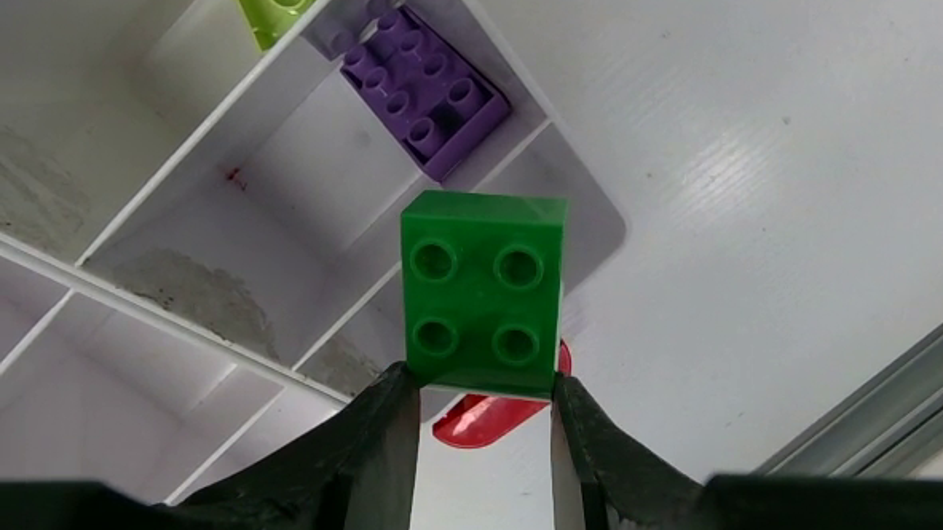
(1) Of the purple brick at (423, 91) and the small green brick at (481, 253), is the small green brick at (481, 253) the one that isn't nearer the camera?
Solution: No
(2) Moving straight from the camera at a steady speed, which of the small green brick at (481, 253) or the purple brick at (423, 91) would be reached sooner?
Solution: The small green brick
